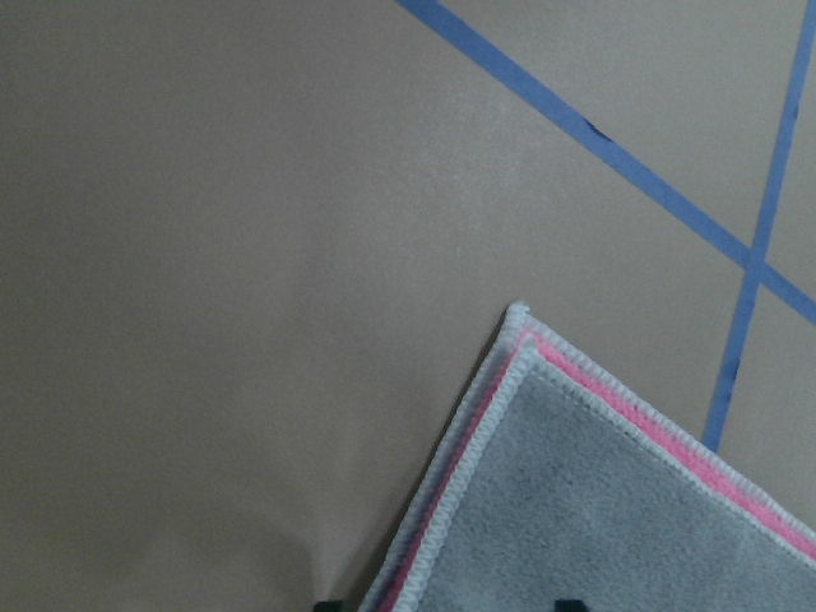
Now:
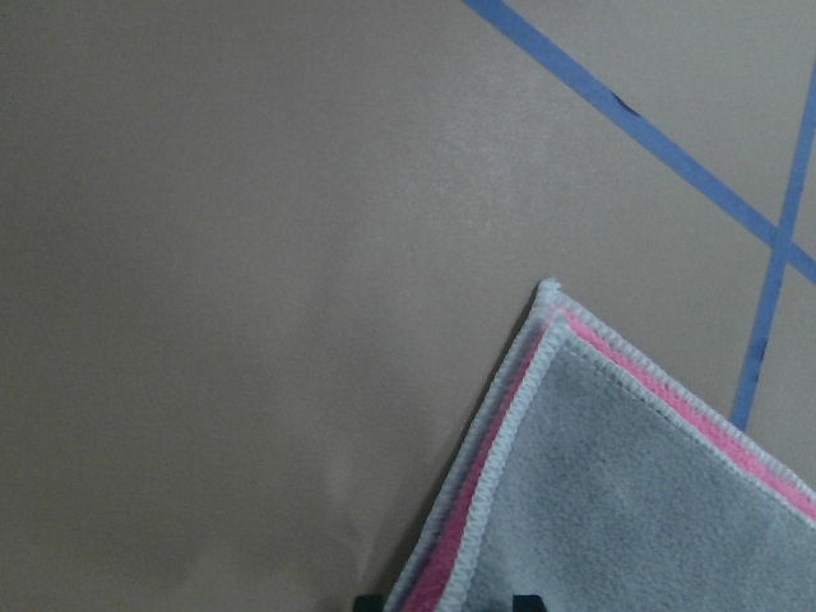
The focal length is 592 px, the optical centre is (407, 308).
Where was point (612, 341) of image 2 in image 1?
[581, 363]
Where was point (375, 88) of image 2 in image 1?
[346, 117]
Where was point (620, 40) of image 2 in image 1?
[593, 66]
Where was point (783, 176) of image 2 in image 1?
[757, 199]
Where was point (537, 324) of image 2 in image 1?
[505, 348]
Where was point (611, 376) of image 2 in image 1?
[579, 400]
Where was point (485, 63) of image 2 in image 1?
[456, 91]
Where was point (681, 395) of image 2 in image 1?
[650, 416]
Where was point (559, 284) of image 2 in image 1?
[527, 308]
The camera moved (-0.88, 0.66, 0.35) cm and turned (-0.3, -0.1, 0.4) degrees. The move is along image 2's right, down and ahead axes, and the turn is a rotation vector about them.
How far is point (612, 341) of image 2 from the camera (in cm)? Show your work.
In image 1: (581, 363)
Lens distortion: small
Without the rotation = (581, 363) rotated by (0.3, 0.1, -0.4) degrees = (582, 359)
Parallax in x = 582 - 612 = -30 px
Pixels from centre = 582 - 407 = 175 px
Depth = (focal length * move right - pixels from centre * move ahead) / parallax = (592 * (-0.88) - 175 * 0.35) / (-30) = (-520.96 - 61.25) / (-30) = -582.21 / (-30) = 19.4 cm
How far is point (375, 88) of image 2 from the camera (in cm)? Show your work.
In image 1: (346, 117)
Lens distortion: small
Without the rotation = (346, 117) rotated by (0.3, 0.1, -0.4) degrees = (346, 114)
Parallax in x = 346 - 375 = -29 px
Pixels from centre = 346 - 407 = -61 px
Depth = (focal length * move right - pixels from centre * move ahead) / parallax = (592 * (-0.88) - (-61) * 0.35) / (-29) = (-520.96 - (-21.35)) / (-29) = -499.61 / (-29) = 17.2 cm
